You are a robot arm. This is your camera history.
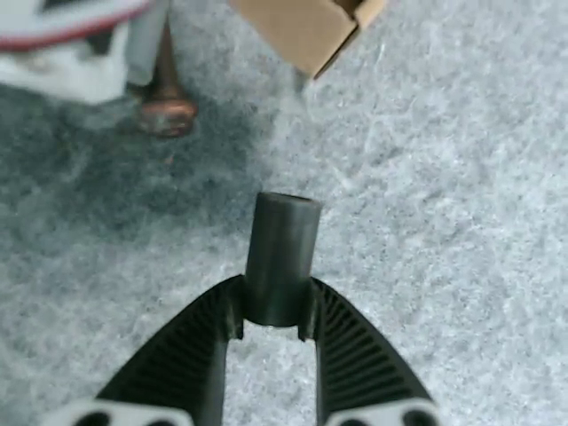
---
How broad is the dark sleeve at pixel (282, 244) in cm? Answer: The dark sleeve at pixel (282, 244): about 1.8 cm.
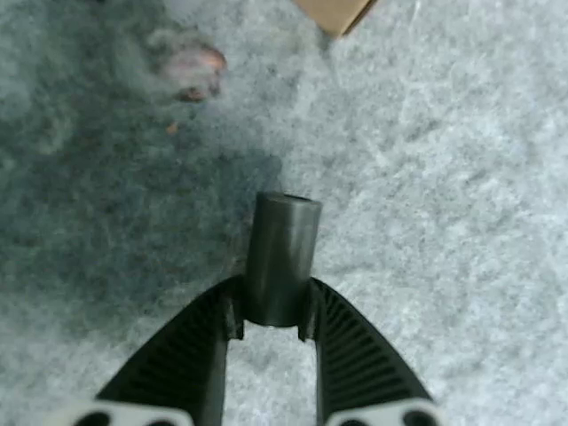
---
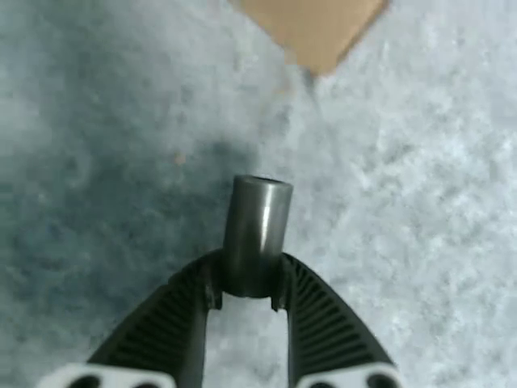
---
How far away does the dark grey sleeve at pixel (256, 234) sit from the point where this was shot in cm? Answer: Approximately 11.1 cm.
